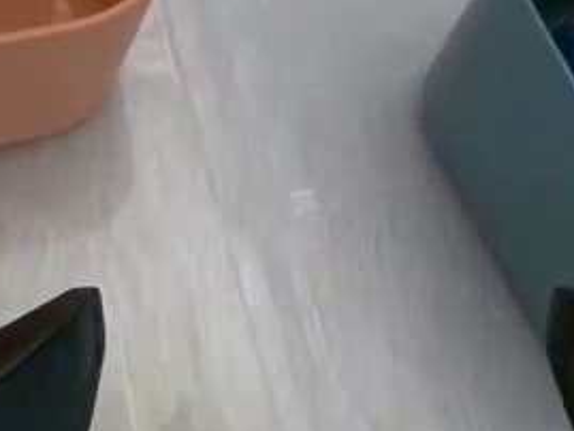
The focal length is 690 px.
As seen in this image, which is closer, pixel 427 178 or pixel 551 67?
pixel 551 67

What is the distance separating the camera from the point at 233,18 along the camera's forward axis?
0.359 metres

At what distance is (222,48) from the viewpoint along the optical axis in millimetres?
352

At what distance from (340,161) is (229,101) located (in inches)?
2.49

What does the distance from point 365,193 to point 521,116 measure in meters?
0.093

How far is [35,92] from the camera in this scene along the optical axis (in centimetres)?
23.7

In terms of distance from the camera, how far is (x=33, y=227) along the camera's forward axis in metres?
0.303

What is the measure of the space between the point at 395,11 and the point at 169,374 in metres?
0.232

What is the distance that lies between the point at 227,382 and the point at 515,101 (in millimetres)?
171

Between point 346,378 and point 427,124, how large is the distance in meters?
0.137

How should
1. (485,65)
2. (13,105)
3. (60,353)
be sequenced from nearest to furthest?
(60,353), (13,105), (485,65)

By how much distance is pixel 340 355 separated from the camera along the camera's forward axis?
324mm

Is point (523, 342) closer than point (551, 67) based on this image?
No

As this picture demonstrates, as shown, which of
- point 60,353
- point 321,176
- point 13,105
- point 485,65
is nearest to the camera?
point 60,353

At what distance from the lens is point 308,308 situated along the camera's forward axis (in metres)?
0.326

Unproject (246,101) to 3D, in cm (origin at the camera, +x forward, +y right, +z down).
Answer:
(34.7, -2.0, -5.7)

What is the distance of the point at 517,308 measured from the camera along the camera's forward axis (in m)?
0.357

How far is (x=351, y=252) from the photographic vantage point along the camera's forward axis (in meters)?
0.340

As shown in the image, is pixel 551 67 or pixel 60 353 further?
pixel 551 67

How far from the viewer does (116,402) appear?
29.2 cm

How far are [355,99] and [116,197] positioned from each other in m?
0.135

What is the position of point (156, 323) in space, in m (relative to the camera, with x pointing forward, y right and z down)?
(0.305, -0.058, 0.048)

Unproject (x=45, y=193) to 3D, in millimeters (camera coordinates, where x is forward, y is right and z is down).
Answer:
(308, -108, -10)
